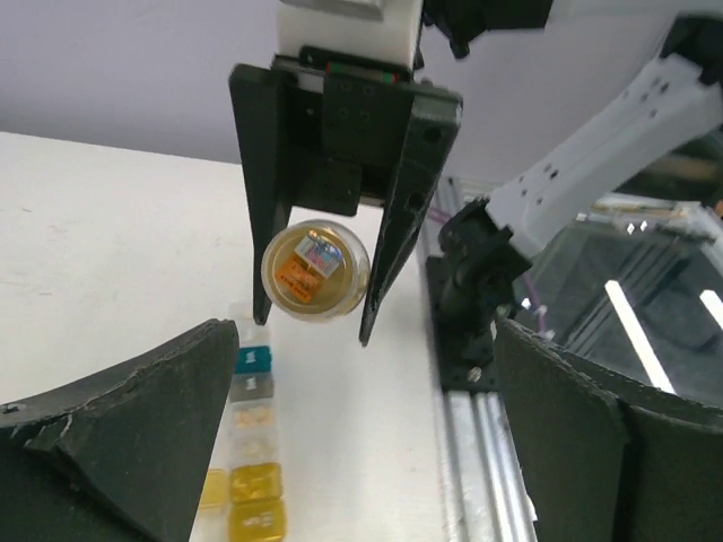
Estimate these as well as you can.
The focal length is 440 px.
| the containers @ [251, 419] horizontal side vs hand | left |
